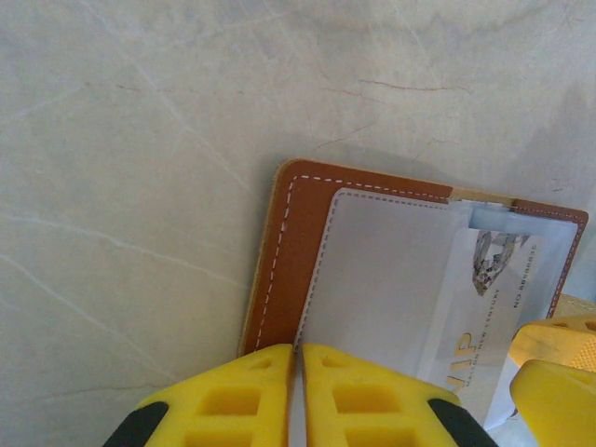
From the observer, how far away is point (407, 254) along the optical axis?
0.105 m

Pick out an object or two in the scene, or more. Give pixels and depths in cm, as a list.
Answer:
- card [480,308]: 13.0 cm

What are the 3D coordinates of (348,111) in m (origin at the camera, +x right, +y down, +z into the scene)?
(0.014, -0.028, 0.089)

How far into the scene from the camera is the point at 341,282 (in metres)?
0.095

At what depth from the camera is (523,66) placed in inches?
4.84

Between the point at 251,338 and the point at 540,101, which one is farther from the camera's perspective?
the point at 540,101

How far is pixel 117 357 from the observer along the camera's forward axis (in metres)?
0.073

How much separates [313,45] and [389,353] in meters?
0.089

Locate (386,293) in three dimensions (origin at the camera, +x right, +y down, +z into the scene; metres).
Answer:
(0.027, 0.020, 0.105)

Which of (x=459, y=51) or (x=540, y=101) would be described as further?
(x=540, y=101)

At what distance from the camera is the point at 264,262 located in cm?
8.2

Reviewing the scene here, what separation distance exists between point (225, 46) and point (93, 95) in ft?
0.084

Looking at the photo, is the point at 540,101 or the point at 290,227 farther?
the point at 540,101

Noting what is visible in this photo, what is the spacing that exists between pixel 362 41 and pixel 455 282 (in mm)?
80

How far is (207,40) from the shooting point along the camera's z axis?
68 mm

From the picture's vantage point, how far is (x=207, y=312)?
0.267 feet

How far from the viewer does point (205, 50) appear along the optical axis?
0.222ft

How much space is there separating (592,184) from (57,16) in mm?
221
